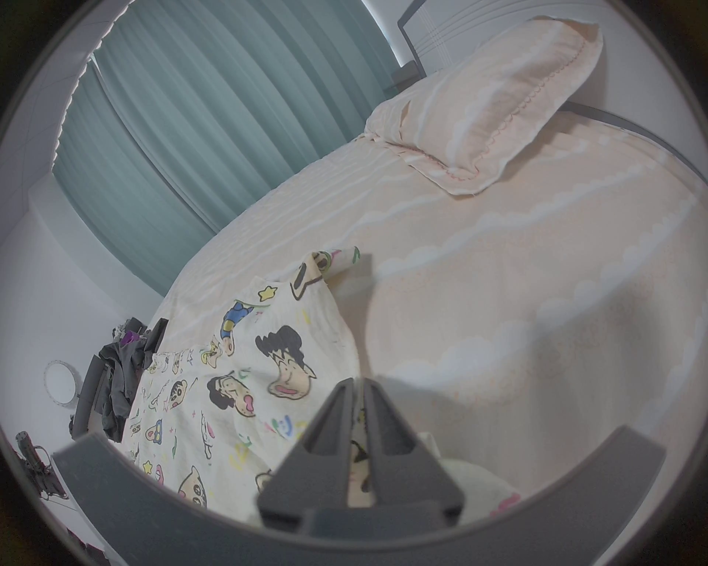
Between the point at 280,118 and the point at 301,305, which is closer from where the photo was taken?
the point at 301,305

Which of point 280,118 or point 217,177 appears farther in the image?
point 217,177

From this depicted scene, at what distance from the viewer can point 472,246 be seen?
0.383ft

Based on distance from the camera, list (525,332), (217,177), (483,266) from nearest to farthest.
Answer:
(525,332) < (483,266) < (217,177)

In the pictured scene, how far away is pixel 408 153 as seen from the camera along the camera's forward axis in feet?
0.891

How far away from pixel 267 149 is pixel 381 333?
1394 mm

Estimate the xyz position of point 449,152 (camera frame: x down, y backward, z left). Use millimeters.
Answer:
(-149, -176, -108)

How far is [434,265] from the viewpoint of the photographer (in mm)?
122

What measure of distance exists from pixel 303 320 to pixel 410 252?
0.296 ft

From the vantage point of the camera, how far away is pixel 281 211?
437 millimetres

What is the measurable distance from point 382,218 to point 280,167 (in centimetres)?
127.0

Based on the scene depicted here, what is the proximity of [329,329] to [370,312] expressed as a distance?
1.32 inches

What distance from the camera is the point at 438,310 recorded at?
101mm

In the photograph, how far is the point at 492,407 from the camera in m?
0.061

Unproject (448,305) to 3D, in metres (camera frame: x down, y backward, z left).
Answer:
(0.012, -0.101, -0.053)

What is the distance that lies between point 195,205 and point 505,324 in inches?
71.99

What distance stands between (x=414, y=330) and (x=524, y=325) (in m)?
0.058

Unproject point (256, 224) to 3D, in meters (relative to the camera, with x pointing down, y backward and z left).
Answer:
(-0.170, -0.506, 0.284)

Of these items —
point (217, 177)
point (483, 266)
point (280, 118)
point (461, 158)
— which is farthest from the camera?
point (217, 177)

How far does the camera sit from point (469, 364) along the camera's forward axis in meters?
0.077

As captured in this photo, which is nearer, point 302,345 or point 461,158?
point 302,345

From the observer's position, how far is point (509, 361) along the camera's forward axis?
0.069m

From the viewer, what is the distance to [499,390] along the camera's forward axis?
0.064 metres
